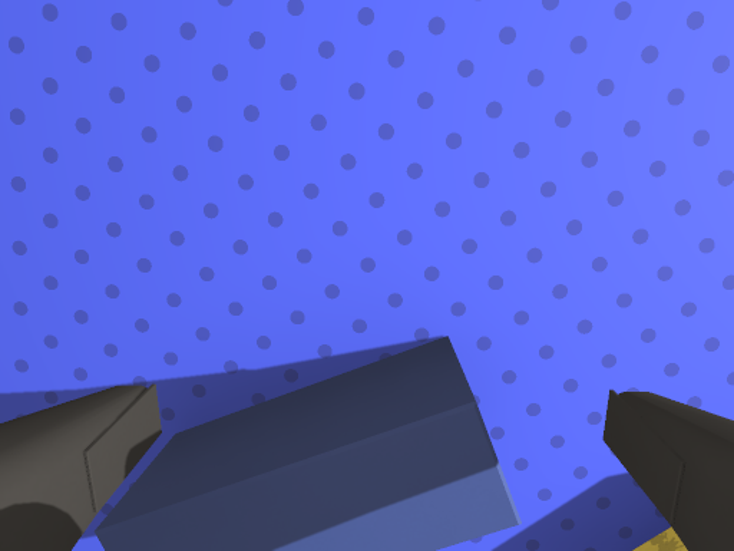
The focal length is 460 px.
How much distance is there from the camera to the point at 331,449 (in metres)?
0.099

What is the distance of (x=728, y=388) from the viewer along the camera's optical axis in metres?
0.138

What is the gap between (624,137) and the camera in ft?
0.410

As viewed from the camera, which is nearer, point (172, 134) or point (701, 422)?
point (701, 422)

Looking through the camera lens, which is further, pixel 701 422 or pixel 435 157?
pixel 435 157

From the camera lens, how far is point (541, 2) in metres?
0.119

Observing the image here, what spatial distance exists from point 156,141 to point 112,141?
0.042 feet

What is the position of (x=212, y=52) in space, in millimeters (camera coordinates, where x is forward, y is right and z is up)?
(125, -42, 60)

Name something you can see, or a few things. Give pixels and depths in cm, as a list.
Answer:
- block (329, 469): 9.9 cm

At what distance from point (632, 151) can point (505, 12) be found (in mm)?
51

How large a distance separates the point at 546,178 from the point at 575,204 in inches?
0.43

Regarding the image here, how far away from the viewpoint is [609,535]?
14.9 centimetres

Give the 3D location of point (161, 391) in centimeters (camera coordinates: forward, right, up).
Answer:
(14.5, -6.5, -3.6)

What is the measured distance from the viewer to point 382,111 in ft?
0.413

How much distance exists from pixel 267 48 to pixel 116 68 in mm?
42

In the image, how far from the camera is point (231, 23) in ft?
0.404

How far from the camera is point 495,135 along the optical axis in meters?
0.126
